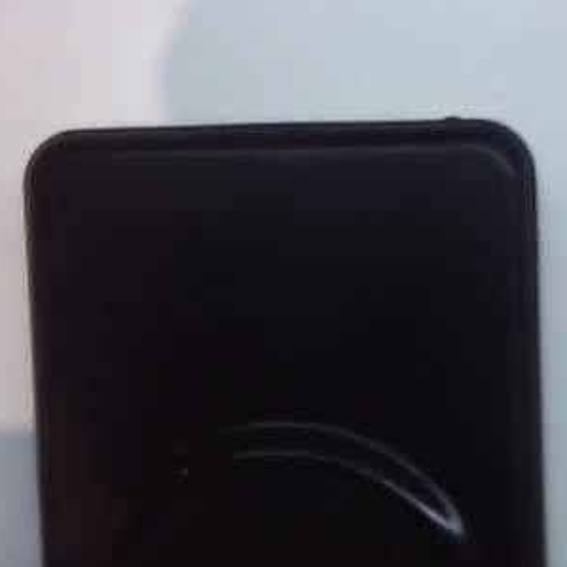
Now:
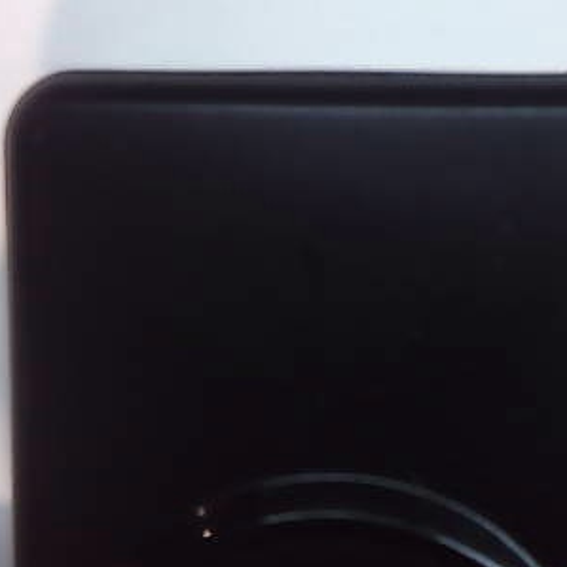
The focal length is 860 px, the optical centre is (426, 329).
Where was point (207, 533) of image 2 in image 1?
[185, 472]
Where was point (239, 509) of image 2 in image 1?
[210, 449]
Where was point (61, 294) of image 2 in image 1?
[77, 294]
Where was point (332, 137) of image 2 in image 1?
[273, 172]
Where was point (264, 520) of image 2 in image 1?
[227, 456]
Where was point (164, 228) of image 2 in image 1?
[151, 242]
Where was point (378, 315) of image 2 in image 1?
[310, 303]
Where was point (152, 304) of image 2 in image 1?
[144, 299]
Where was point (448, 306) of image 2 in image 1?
[361, 295]
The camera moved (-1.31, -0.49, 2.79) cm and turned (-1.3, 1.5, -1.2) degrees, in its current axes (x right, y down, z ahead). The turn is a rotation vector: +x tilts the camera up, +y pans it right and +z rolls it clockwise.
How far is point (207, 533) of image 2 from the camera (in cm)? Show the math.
Same point in image 1: (185, 472)
Lens distortion: small
Without the rotation = (185, 472) rotated by (1.3, -1.5, 1.2) degrees = (159, 448)
Shift in y = 448 - 533 = -85 px
Pixels from centre = 448 - 329 = 119 px
Depth = (focal length * move down - pixels from centre * move ahead) / shift = (860 * (-0.49) - 119 * 2.79) / (-85) = (-421.4 - 332.01) / (-85) = -753.41 / (-85) = 8.9 cm
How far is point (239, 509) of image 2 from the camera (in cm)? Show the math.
Same point in image 1: (210, 449)
Lens distortion: small
Without the rotation = (210, 449) rotated by (1.3, -1.5, 1.2) degrees = (184, 425)
Shift in y = 425 - 509 = -84 px
Pixels from centre = 425 - 329 = 96 px
Depth = (focal length * move down - pixels from centre * move ahead) / shift = (860 * (-0.49) - 96 * 2.79) / (-84) = (-421.4 - 267.84) / (-84) = -689.24 / (-84) = 8.2 cm
